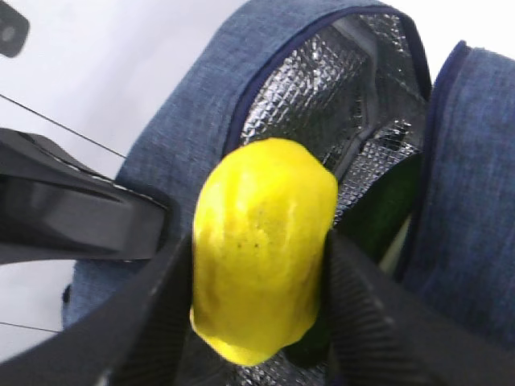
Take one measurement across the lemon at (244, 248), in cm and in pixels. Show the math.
True span ≈ 3.7 cm
Edges: (192, 240), (321, 262)
Apparent span = √((321 - 192)² + (262 - 240)²) = 131 px
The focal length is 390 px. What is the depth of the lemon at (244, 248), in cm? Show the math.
Distance from the camera = focal length × true span / apparent span = 390 × 3.7 / 131 = 11.0 cm
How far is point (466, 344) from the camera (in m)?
0.07
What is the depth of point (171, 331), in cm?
10.3
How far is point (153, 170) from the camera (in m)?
0.16
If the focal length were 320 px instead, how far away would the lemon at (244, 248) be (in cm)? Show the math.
Distance from the camera = focal length × true span / apparent span = 320 × 3.7 / 131 = 9.0 cm
